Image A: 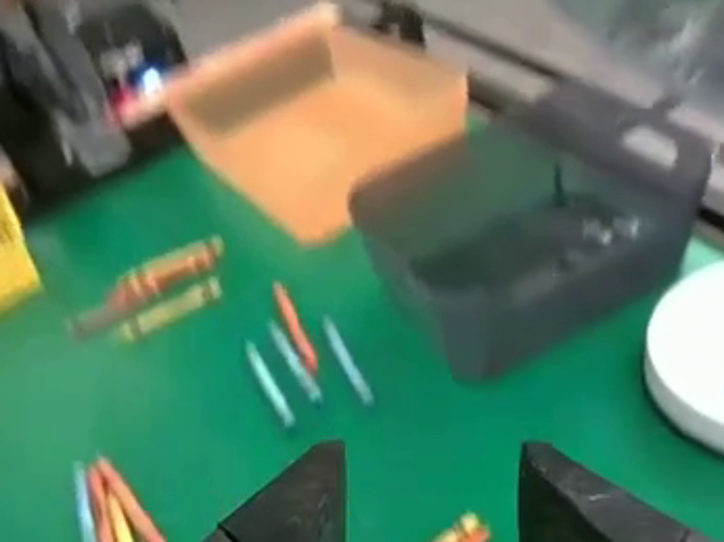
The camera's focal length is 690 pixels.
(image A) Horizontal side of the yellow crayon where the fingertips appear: right
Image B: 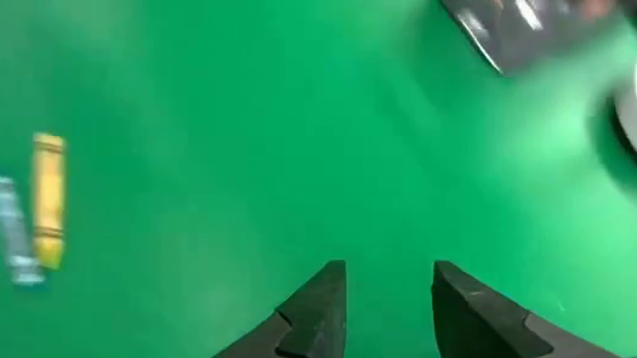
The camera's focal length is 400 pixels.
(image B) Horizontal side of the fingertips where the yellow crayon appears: left
